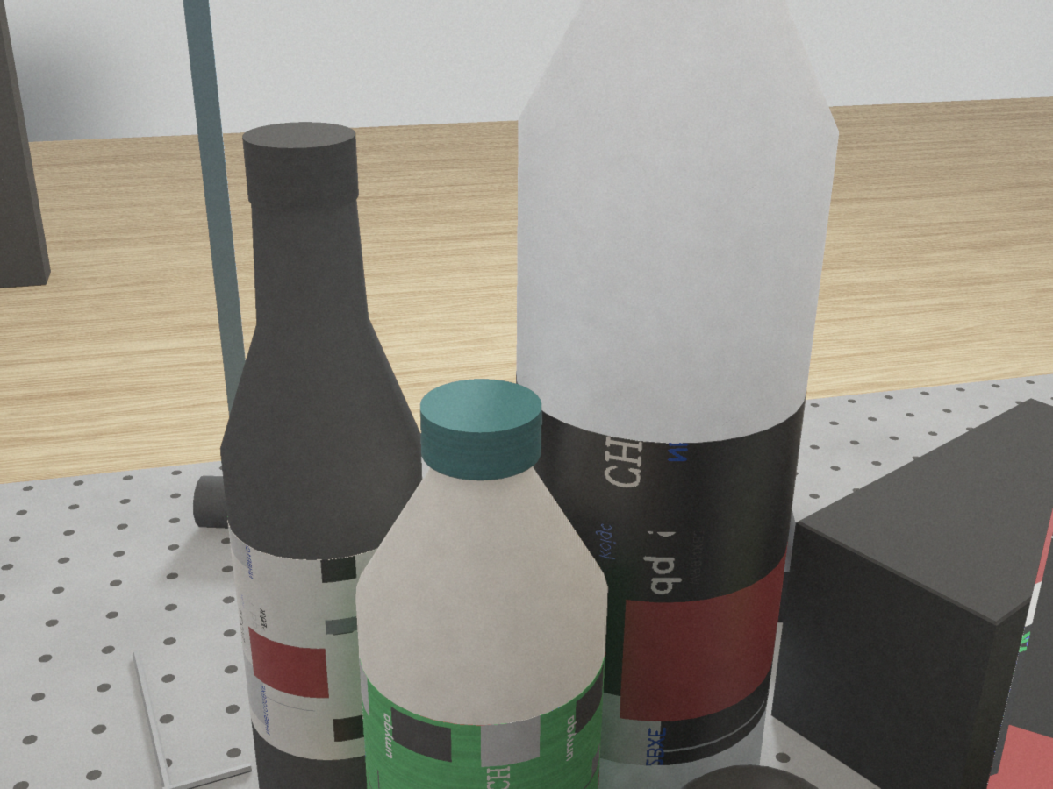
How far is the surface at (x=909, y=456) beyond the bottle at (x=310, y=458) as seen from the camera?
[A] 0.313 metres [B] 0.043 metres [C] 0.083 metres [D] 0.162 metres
A
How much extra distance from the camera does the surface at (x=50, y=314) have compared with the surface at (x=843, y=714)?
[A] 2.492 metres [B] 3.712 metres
A
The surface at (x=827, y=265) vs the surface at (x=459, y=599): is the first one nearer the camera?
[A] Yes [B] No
B
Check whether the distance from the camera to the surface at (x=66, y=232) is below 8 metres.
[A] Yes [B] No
A
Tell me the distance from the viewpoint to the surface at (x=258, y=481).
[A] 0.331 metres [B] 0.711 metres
A
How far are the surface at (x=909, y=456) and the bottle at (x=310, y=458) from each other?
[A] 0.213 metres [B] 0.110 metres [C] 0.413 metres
C
